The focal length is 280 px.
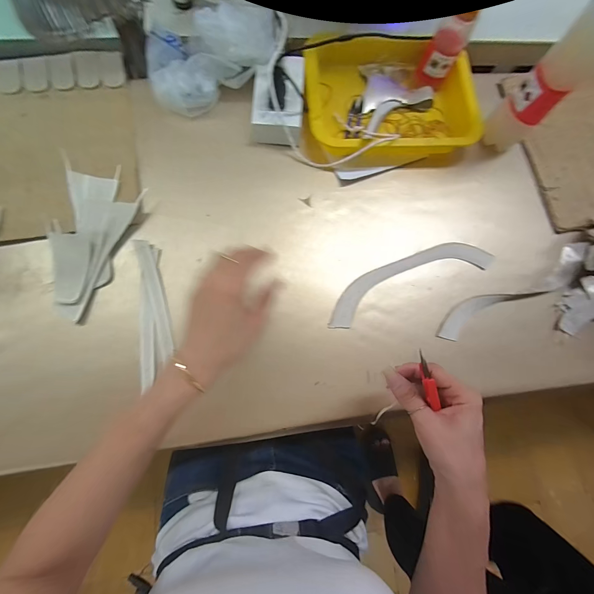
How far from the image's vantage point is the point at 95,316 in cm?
35.9

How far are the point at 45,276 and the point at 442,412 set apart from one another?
493 mm

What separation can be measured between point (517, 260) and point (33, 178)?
27.38 inches

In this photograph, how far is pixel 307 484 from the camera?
1.258 ft

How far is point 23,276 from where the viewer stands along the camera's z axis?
0.36 meters

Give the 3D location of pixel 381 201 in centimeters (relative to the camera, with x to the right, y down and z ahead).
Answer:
(12.7, -14.5, 42.4)

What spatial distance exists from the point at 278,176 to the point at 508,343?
42.6cm

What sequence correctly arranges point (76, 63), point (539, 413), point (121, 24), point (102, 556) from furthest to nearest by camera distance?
point (539, 413) → point (102, 556) → point (76, 63) → point (121, 24)

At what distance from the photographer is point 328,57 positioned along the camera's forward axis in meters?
0.44

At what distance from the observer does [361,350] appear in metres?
0.38

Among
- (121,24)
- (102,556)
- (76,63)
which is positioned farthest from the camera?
(102,556)

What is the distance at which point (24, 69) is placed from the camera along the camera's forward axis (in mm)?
389

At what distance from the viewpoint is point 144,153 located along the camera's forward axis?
15.61 inches

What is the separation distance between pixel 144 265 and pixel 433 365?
0.37 metres

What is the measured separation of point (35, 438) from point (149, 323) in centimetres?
18.6

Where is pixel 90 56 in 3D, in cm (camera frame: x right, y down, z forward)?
(-29.4, -34.2, 39.9)

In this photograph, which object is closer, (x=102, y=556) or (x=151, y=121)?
(x=151, y=121)

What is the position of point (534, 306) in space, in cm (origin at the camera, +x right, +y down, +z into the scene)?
(34.0, 1.4, 40.2)

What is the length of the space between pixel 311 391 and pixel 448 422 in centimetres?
16.5

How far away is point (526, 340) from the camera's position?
41.3 centimetres

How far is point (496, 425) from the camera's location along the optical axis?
116.1 cm

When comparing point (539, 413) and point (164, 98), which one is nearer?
point (164, 98)
